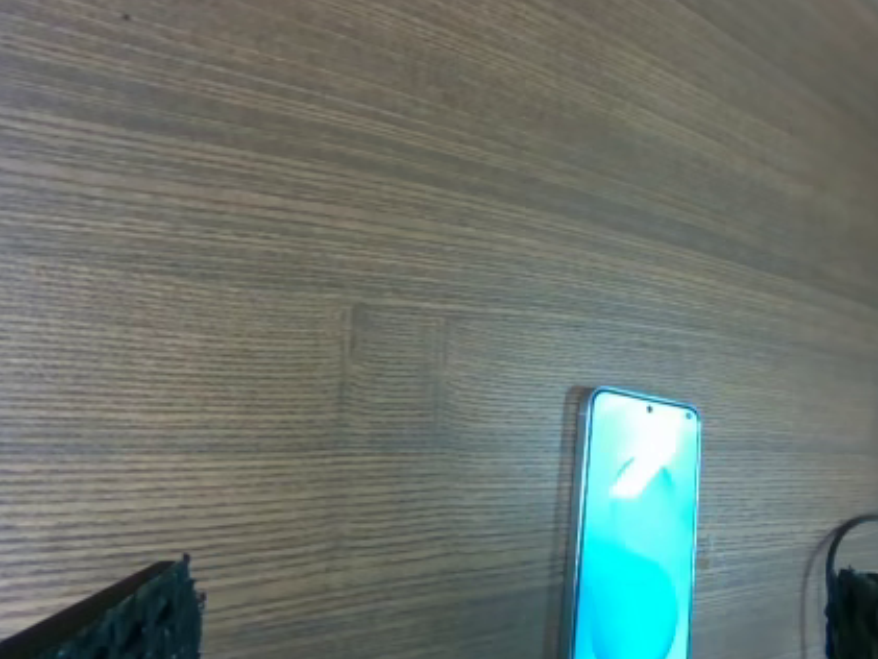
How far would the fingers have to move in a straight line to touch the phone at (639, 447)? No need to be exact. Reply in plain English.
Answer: I estimate 8 inches.
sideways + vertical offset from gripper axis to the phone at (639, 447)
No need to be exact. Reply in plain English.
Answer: Move the gripper 2 inches to the right and 4 inches down.
